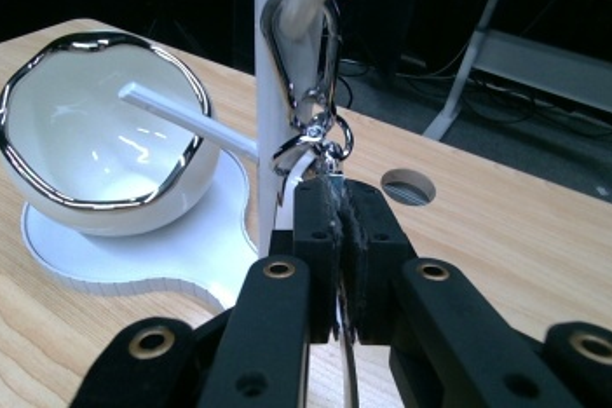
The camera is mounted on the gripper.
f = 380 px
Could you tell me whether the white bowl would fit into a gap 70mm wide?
No
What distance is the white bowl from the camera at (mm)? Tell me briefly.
288mm from the camera.
